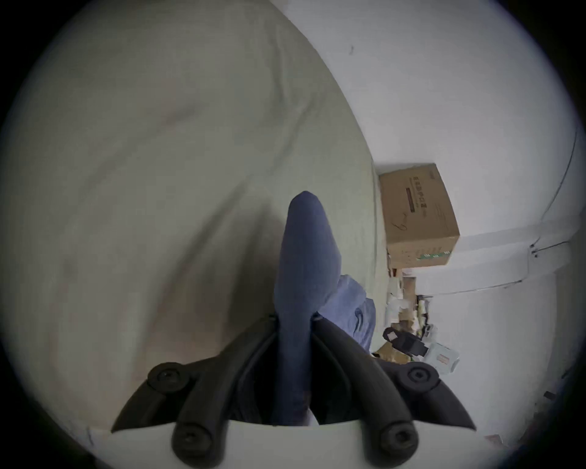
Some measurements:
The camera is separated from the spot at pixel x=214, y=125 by 0.104 m.
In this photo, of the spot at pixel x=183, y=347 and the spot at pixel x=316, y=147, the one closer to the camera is the spot at pixel x=183, y=347.
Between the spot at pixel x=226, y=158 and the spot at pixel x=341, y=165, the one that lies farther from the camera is the spot at pixel x=341, y=165.
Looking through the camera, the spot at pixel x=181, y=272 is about 0.081 m away.
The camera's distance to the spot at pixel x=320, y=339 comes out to 0.072 m.
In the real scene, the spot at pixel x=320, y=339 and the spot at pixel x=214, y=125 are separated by 0.153 m, point to point.
